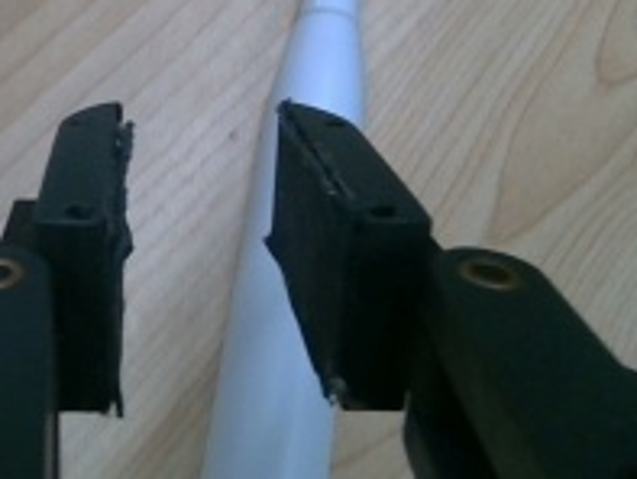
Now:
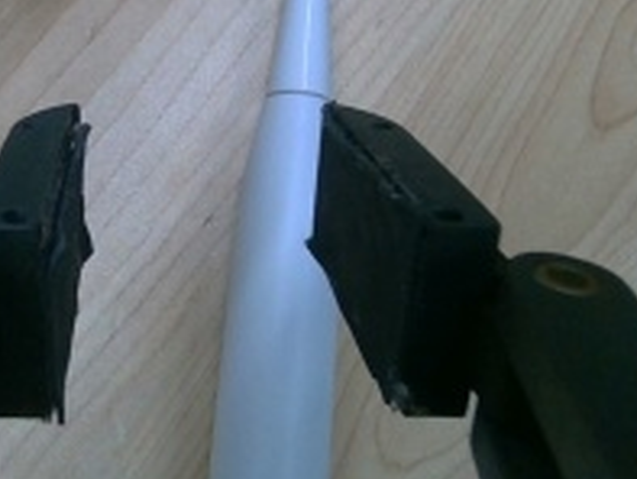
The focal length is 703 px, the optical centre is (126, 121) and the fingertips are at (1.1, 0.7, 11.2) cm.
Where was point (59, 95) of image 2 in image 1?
[99, 15]
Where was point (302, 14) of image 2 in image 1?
out of view
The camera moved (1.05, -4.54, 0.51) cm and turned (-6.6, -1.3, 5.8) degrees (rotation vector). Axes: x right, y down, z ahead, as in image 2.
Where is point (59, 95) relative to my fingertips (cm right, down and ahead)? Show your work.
In image 1: (99, 15)
Lens distortion: small
With the camera's turn undone = (99, 15) rotated by (6.6, 1.3, -5.8) degrees = (100, -67)
Shift in y = -67 - 95 = -162 px
Pixels from centre = -67 - 121 = -188 px
Depth = (focal length · move down - pixels from centre · move ahead) / shift = (703 · (-4.54) - (-188) · 0.51) / (-162) = (-3191.62 - (-95.88)) / (-162) = -3095.74 / (-162) = 19.1 cm
Right of the camera = (x - centre x) · depth / focal length = (59 - 126) · 19.1 / 703 = -1.8 cm
Down from the camera = (y - centre y) · depth / focal length = (95 - 121) · 19.1 / 703 = -0.7 cm
Offset = (right, down, depth) - fingertips = (-1.8, -0.7, 19.1) - (1.1, 0.7, 11.2) = (-2.9, -1.4, 7.9) cm
Is that point where the fingertips would close? no
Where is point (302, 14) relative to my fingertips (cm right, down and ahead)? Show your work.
In image 1: out of view, so can't triangulate
Depth ≈ 17.7 cm
Right of the camera = (x - centre x) · depth / focal length = (302 - 126) · 17.7 / 703 = 4.4 cm
Down from the camera = (y - centre y) · depth / focal length = (14 - 121) · 17.7 / 703 = -2.7 cm
Offset = (right, down, depth) - fingertips = (4.4, -2.7, 17.7) - (1.1, 0.7, 11.2) = (3.3, -3.4, 6.5) cm
Is that point where the fingertips would close? no
